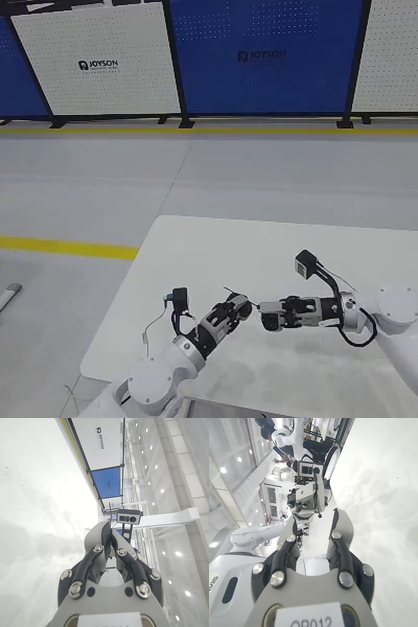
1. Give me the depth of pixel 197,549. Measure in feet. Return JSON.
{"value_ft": 8.2}
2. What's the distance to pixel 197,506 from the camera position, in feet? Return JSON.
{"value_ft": 7.7}
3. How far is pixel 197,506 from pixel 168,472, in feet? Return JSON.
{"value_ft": 5.6}
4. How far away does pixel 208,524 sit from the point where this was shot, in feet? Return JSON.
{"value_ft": 7.2}
